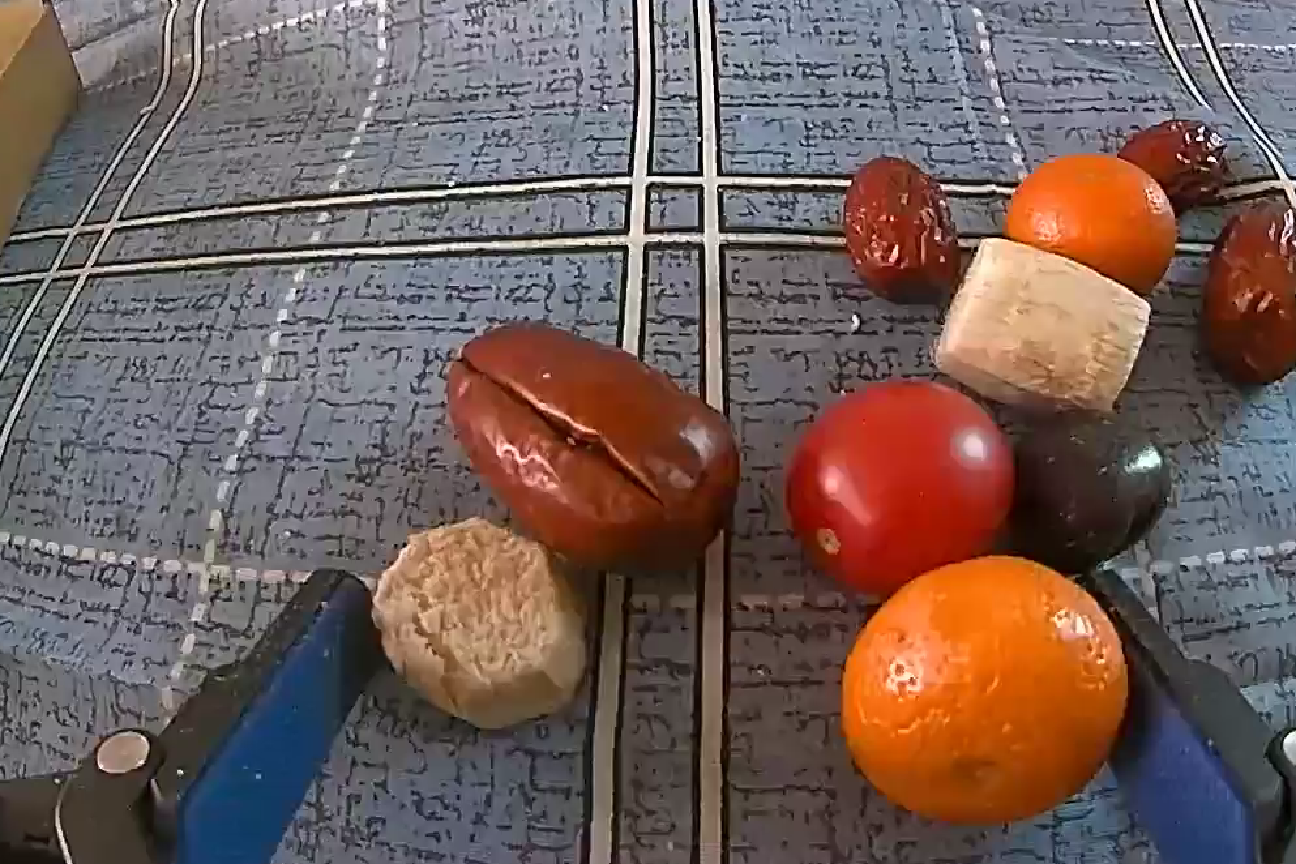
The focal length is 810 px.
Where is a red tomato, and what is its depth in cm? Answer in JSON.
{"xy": [897, 480], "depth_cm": 9.9}
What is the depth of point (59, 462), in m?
0.12
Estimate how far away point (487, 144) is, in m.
0.17
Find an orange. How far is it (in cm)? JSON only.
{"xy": [983, 702], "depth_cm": 7.3}
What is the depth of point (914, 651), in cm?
7.9
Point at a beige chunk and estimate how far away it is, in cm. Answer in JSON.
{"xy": [480, 621], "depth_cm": 9.6}
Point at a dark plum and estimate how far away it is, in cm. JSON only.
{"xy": [1095, 491], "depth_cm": 10.6}
